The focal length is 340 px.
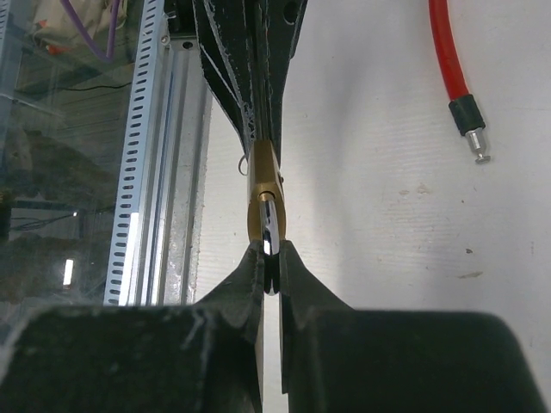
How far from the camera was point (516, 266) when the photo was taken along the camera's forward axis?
0.715 feet

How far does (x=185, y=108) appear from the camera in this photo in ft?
1.21

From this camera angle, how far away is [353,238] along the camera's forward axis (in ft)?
0.87

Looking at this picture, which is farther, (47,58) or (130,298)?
(47,58)

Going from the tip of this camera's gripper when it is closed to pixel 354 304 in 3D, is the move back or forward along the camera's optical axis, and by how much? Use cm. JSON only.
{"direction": "forward", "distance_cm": 10.9}

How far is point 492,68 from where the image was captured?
0.793ft

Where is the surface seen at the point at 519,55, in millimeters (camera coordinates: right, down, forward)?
(173, -109, 236)

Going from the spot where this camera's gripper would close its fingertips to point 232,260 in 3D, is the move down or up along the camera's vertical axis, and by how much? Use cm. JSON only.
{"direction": "down", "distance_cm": 3.0}

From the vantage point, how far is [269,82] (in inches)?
6.51

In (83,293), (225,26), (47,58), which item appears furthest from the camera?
(47,58)

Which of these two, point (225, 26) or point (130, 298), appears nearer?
point (225, 26)

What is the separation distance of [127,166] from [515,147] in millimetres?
378

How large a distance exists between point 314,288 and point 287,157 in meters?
0.22

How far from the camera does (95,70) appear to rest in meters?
0.47

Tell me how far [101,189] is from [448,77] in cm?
38.6

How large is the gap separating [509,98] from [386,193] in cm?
10.6

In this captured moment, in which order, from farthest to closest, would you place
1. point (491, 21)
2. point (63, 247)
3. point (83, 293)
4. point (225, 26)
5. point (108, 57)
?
point (108, 57) → point (63, 247) → point (83, 293) → point (491, 21) → point (225, 26)

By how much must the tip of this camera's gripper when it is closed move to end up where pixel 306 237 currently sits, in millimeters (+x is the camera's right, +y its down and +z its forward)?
(26, 7, 134)

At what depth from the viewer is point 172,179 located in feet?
1.19

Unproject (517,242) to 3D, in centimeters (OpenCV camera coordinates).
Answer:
(16.0, 2.2, 22.0)

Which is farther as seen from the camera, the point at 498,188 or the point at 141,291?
the point at 141,291

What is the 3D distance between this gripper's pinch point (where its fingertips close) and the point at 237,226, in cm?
16.8

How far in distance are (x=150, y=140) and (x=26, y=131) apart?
269 mm

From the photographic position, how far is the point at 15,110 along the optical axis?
0.54 metres

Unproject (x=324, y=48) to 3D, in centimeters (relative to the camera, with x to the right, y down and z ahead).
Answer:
(4.3, -14.6, 30.3)

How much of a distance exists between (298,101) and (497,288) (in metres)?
0.21

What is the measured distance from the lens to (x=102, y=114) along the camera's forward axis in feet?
1.43
